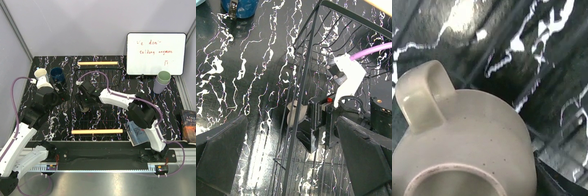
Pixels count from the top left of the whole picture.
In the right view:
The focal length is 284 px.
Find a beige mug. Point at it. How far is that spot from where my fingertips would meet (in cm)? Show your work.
Where the fingertips would meet: at (465, 164), depth ≈ 14.9 cm
Beige mug: at (466, 168), depth ≈ 9.7 cm
Ahead = object depth - fingertip depth = 9.7 - 14.9 = -5.2 cm
Right of the fingertips ≈ 0.1 cm
Down from the fingertips ≈ -0.5 cm
Distance = √(ahead² + right² + down²) = √((-5.2)² + 0.1² + (-0.5)²) = 5.2 cm
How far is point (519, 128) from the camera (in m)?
0.124
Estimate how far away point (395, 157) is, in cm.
11.3
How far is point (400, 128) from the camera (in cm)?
19.3
